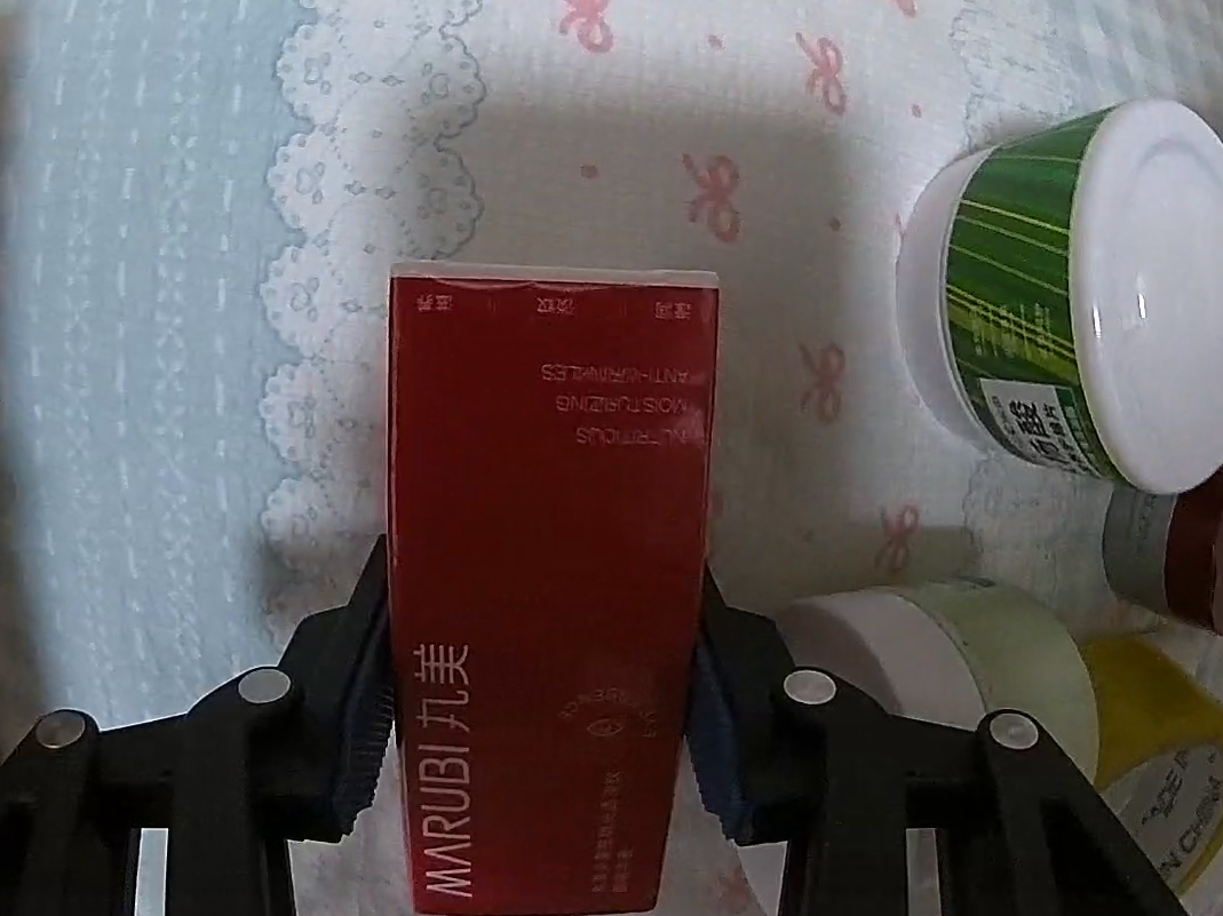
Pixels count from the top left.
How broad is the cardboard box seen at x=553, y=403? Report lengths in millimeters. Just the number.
40
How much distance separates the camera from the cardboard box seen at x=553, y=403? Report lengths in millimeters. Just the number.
87
